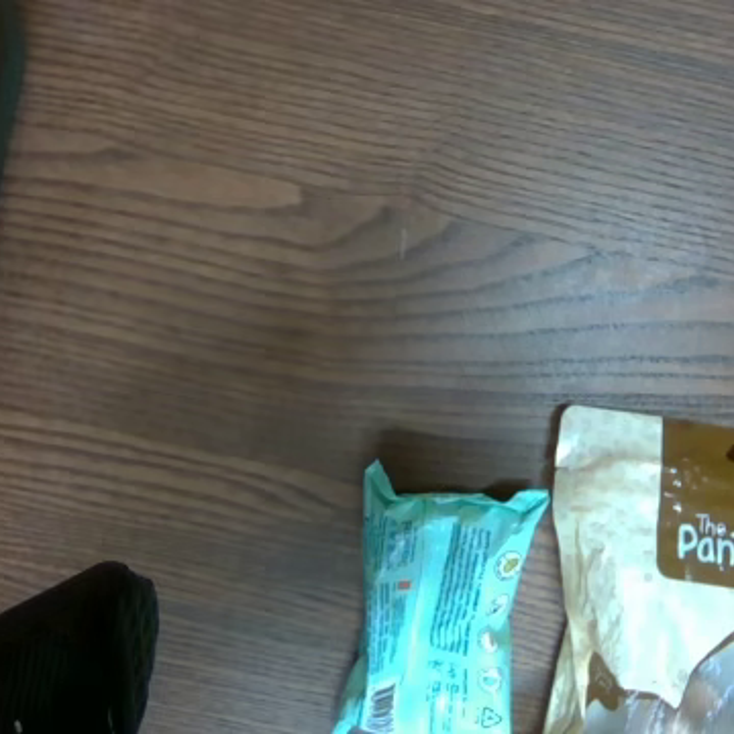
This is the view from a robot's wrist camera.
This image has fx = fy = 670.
**Would nudging the PanTree pouch at (702, 510) leftward in the camera's view give it more room from the green packet at (445, 541)?**
no

**Name the side of the green packet at (445, 541) where the PanTree pouch at (702, 510) is, right or left.**
right

